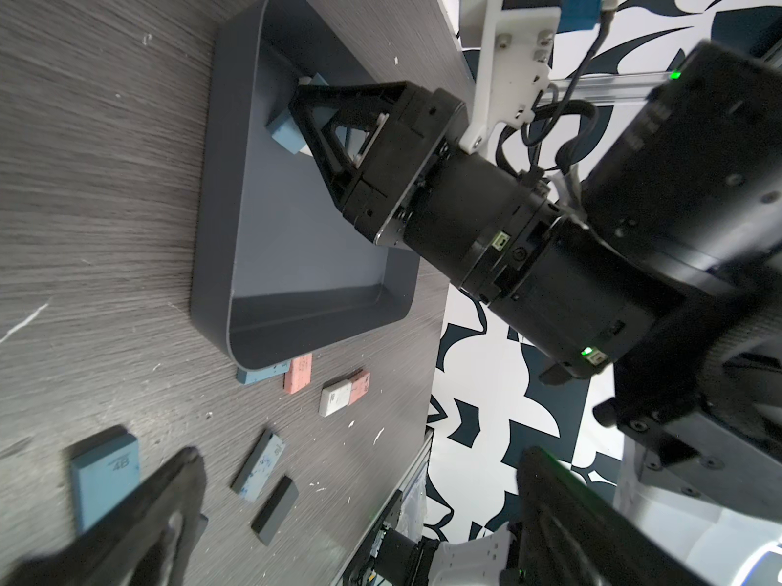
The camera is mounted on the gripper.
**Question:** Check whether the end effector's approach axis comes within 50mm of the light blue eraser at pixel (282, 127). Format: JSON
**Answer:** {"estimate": false}

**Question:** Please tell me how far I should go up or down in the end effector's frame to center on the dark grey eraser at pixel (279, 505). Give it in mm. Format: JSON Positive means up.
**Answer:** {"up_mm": -203}

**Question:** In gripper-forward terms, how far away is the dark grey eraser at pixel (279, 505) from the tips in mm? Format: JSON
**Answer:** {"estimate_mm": 109}

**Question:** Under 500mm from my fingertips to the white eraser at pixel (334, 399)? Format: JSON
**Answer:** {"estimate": true}

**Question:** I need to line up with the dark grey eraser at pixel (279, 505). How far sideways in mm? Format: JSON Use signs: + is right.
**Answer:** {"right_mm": -65}

